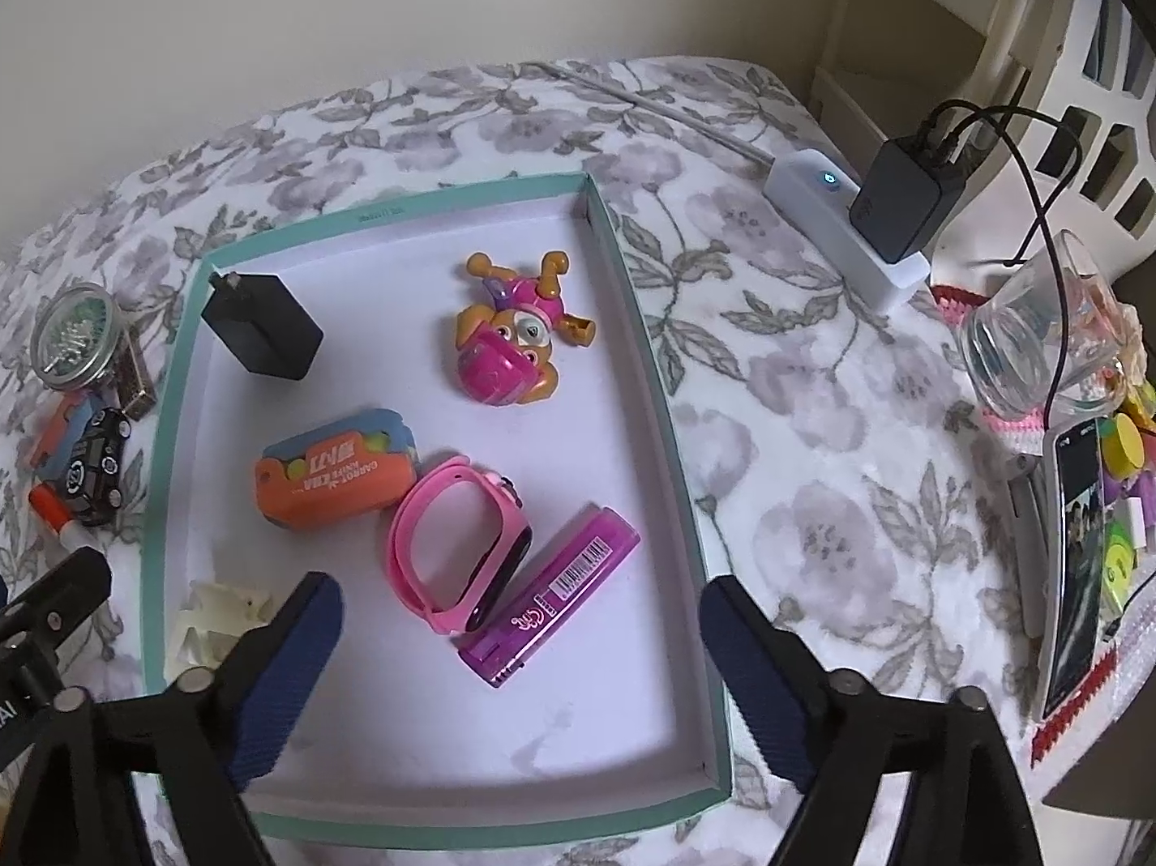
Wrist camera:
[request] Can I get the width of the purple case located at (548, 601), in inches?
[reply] About 0.8 inches across.
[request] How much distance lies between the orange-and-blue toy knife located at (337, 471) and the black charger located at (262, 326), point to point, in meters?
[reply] Close to 0.076 meters.
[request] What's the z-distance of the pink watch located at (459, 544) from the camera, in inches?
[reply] Around 7.7 inches.
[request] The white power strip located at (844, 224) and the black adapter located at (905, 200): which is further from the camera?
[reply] The white power strip.
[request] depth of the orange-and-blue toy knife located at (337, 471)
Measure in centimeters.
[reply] Maybe 18.8 centimeters.
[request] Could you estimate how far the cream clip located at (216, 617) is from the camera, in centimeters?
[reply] About 16.7 centimeters from the camera.
